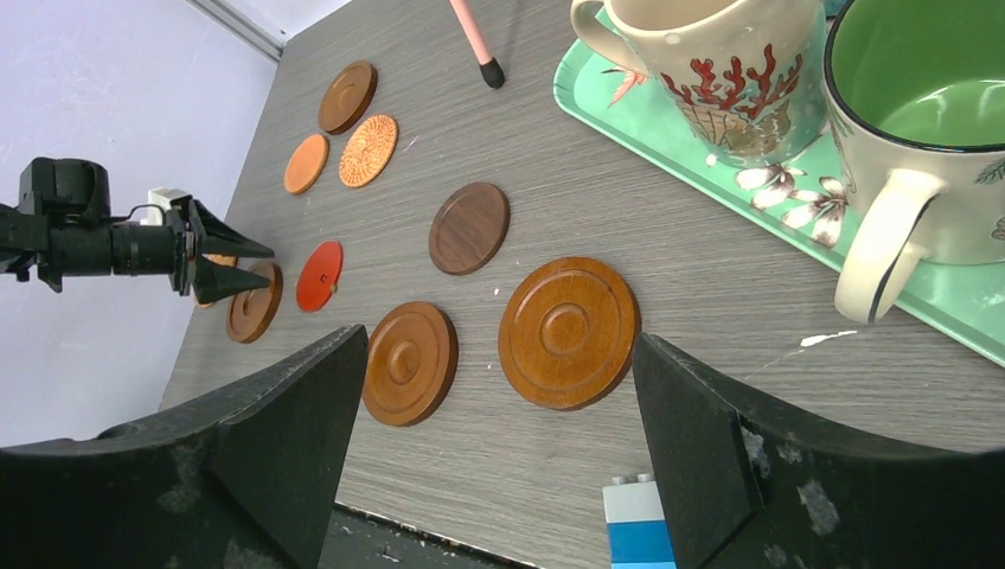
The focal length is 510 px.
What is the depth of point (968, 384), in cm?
23.3
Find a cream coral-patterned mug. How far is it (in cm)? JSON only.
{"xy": [730, 52], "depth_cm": 22.7}
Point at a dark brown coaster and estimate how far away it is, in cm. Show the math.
Pixel: (469, 228)
Edge pixels: (442, 269), (496, 187)
Size in the image = sqrt((496 - 442)**2 + (269 - 187)**2) = 98 px
Actual size ~ 8.8 cm
Distance from the camera = focal length * actual size / size in the image = 510 * 8.8 / 98 = 45.8 cm
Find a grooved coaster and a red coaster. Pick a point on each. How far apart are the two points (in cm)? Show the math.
Grooved coaster: pixel (413, 340), depth ~ 44.9 cm
Red coaster: pixel (322, 269), depth ~ 58.7 cm
Offset in the image plane ~ 14.5 cm
Depth offset = 58.7 - 44.9 = 13.8 cm
Total distance = sqrt(offset in the image plane**2 + depth offset**2) = sqrt(14.5**2 + 13.8**2) = 20.0 cm
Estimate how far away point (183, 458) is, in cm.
6.6
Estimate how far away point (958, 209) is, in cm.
19.8
